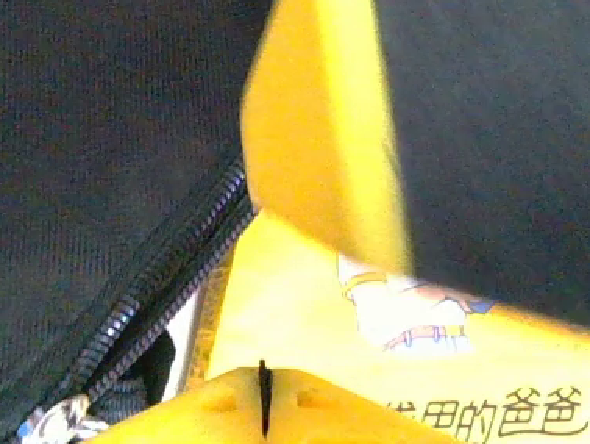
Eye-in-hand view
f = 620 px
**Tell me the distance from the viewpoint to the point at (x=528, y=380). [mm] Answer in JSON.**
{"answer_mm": 227}

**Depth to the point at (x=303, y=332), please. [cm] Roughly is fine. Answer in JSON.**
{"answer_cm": 19}

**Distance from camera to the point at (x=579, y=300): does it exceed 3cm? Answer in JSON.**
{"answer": true}

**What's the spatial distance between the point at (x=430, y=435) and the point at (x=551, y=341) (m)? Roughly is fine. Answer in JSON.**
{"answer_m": 0.18}

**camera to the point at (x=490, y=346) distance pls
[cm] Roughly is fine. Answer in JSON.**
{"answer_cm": 22}

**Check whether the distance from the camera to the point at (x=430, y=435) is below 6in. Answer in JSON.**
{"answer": true}

